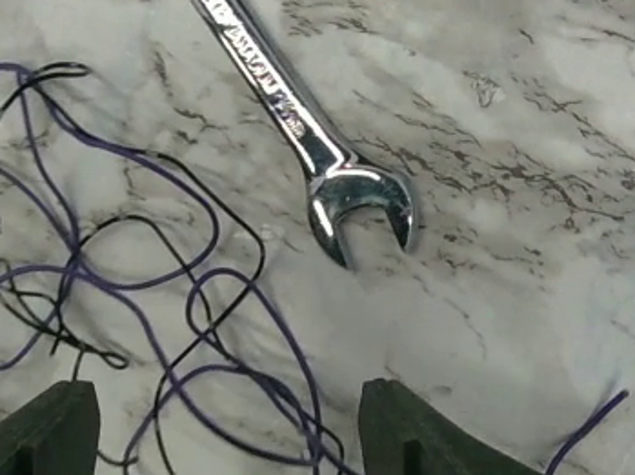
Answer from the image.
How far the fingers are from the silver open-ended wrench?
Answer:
7.3 centimetres, roughly.
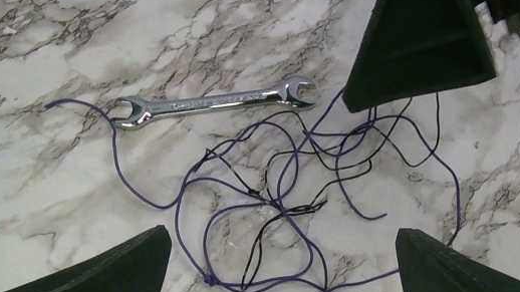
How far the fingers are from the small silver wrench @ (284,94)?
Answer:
18.0 centimetres, roughly.
